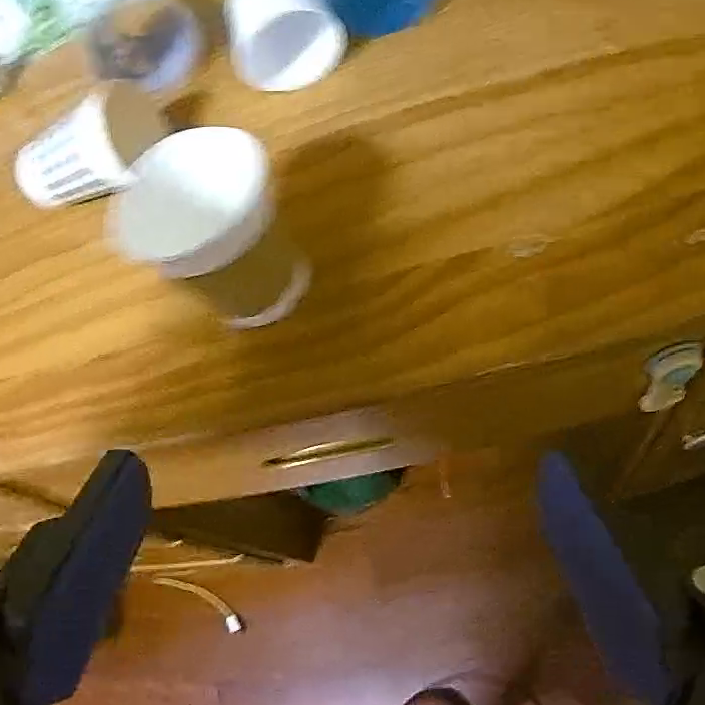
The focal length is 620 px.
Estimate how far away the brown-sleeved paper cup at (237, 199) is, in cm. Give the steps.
True size ≈ 6.3 cm
Edge pixels: (184, 283), (267, 155)
Size in pixels = √((267 - 184)² + (283 - 155)²) = 153 px
Distance = focal length × true size / size in pixels = 620 × 6.3 / 153 = 25.5 cm
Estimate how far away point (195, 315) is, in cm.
32.6
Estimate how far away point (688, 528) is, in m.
0.791
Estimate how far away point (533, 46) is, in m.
0.349
